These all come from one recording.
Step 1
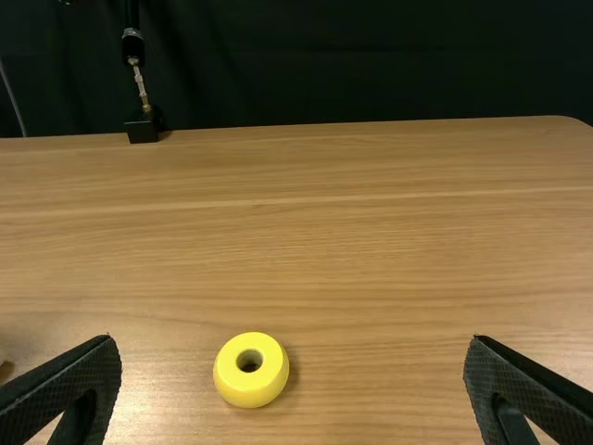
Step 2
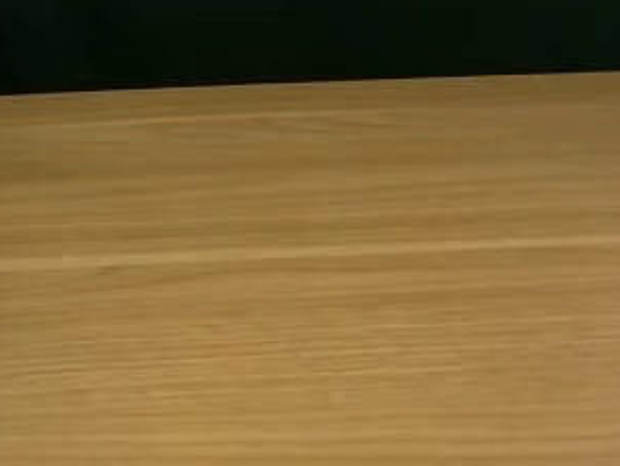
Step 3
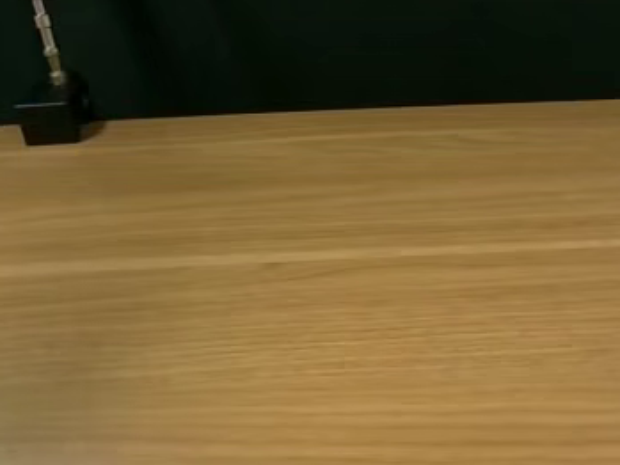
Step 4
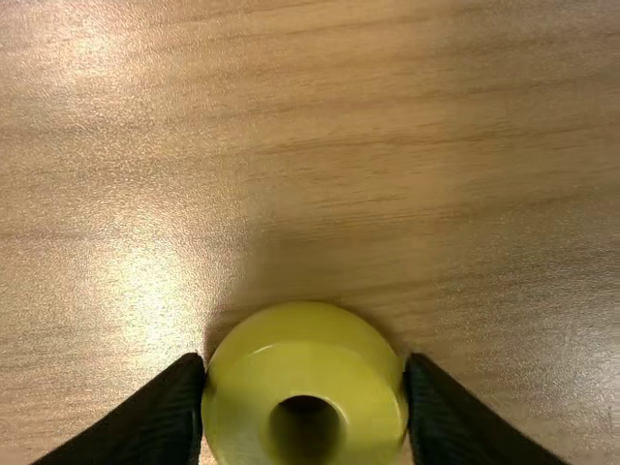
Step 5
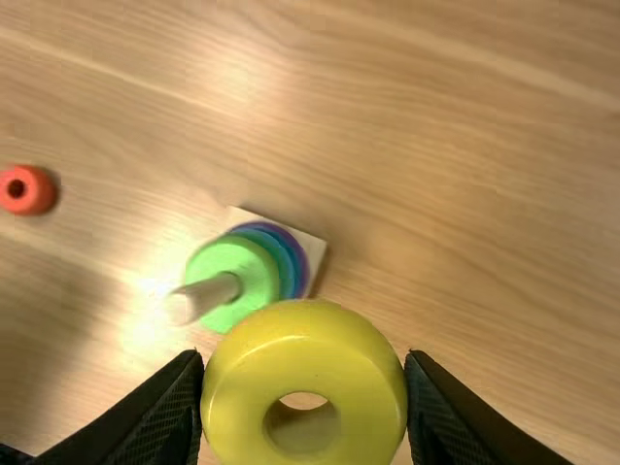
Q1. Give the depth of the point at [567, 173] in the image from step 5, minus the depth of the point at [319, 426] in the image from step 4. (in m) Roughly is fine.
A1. 0.22 m

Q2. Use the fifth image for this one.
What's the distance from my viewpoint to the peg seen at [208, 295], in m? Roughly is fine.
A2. ~0.16 m

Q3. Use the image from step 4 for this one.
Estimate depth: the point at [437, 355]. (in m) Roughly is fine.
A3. ~0.10 m

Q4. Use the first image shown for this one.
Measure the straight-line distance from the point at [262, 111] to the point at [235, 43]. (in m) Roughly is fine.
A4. ~0.13 m

